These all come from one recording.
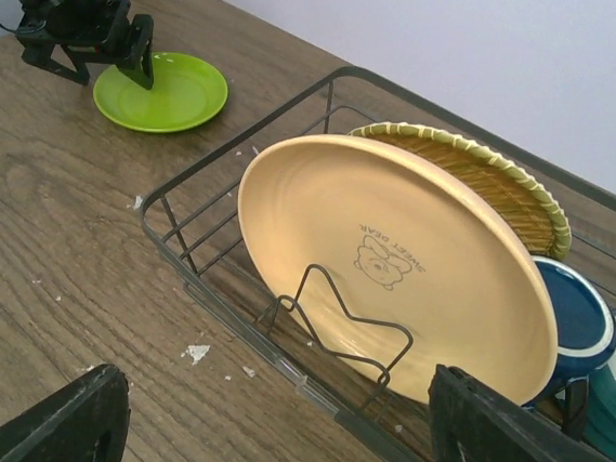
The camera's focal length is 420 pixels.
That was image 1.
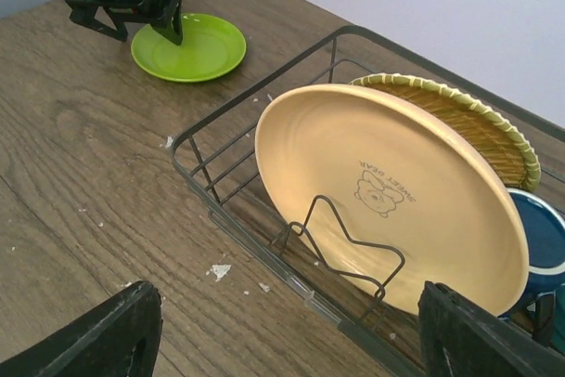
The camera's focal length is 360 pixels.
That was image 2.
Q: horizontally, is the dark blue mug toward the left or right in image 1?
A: Right
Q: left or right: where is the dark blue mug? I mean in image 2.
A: Right
